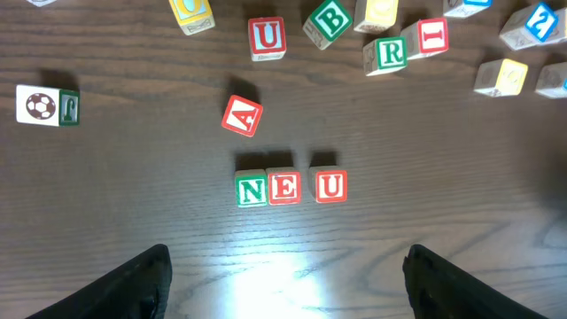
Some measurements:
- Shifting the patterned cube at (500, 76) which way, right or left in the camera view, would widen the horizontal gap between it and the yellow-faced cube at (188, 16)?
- Right
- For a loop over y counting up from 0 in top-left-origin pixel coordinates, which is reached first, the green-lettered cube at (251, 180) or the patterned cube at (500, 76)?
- The patterned cube
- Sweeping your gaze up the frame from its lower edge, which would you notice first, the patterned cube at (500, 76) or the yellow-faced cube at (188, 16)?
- The patterned cube
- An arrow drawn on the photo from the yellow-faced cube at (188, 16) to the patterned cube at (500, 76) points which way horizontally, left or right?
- Right
